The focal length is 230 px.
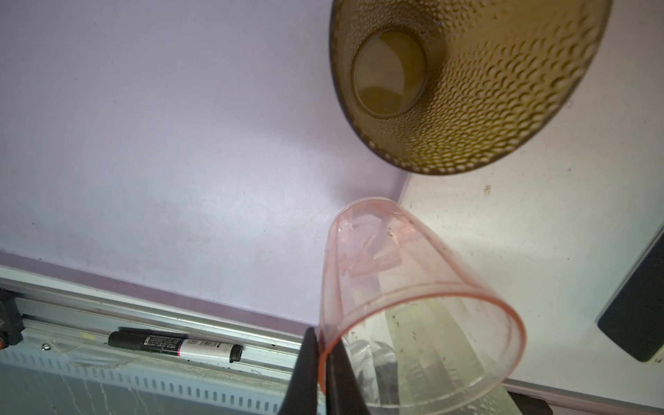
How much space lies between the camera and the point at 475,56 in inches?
4.34

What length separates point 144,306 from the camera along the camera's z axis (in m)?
0.250

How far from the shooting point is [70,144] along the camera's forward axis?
0.608 ft

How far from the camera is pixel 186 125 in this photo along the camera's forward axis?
0.572 ft

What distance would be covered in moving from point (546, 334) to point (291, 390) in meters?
0.293

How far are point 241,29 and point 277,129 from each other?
0.062m

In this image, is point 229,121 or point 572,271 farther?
point 572,271

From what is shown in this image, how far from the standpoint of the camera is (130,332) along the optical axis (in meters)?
0.259

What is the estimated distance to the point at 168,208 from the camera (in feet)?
0.658

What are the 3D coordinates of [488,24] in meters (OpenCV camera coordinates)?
(0.072, -0.073, 0.099)

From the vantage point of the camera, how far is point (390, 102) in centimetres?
15.8

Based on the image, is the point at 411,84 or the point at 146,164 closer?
the point at 411,84

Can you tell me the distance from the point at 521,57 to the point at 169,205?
0.238 metres

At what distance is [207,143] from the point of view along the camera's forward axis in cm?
17.8

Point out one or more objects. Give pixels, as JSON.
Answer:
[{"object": "pink glass", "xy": [414, 305]}]

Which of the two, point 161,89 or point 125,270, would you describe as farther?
point 125,270

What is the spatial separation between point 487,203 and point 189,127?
0.783ft

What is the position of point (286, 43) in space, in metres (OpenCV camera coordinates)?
(-0.021, -0.101, 0.153)
